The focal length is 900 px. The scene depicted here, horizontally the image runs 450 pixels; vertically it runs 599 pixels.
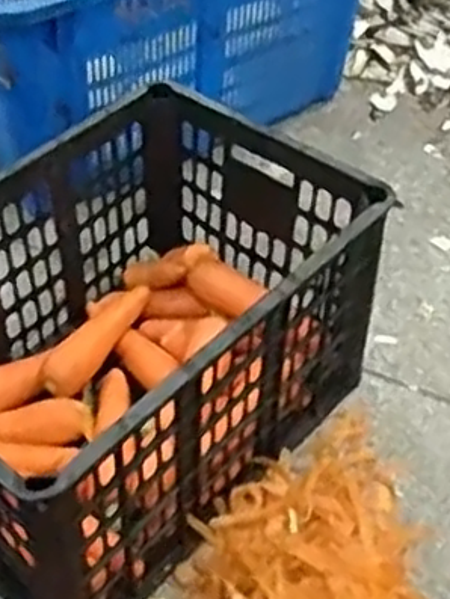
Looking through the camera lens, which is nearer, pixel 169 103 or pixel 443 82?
pixel 169 103

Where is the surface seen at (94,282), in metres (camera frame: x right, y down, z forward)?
(-0.169, -0.022, 1.153)

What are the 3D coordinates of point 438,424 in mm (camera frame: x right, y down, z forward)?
(248, 145, 1083)

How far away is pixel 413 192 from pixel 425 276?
16.9 cm

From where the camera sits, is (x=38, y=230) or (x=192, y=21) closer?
(x=38, y=230)

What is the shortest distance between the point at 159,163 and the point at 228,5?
0.956 feet

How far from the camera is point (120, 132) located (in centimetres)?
104.8

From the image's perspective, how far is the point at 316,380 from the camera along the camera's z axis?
1.04 meters

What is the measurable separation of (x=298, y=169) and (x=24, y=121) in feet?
1.31

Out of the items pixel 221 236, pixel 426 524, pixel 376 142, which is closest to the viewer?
pixel 426 524

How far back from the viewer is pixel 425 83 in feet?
5.17

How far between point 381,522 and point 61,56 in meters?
0.68

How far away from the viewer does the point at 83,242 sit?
1094 mm

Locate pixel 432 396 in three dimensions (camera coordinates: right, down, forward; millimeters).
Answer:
(248, 115, 1112)

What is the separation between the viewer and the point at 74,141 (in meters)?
1.00

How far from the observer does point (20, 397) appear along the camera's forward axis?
104.0 cm

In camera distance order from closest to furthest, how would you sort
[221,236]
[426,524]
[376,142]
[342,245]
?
[342,245], [426,524], [221,236], [376,142]

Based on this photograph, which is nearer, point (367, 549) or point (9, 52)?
point (367, 549)

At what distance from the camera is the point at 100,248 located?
44.31 inches

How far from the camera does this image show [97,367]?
41.31 inches

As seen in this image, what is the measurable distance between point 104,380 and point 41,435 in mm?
113

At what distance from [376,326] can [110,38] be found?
513 millimetres

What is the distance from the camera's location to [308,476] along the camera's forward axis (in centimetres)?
100.9
